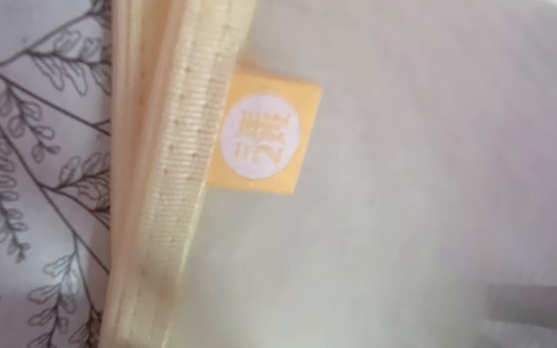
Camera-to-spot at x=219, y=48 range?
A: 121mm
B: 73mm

B

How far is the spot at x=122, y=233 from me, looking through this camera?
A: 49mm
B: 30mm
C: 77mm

C

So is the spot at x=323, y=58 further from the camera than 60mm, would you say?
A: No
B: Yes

B

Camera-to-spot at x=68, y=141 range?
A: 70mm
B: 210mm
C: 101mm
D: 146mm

A

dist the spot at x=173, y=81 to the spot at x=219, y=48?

10mm

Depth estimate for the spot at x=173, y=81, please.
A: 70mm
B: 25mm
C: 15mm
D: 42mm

A

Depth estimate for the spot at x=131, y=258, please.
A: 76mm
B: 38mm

A

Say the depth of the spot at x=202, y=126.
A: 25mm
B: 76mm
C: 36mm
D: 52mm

B

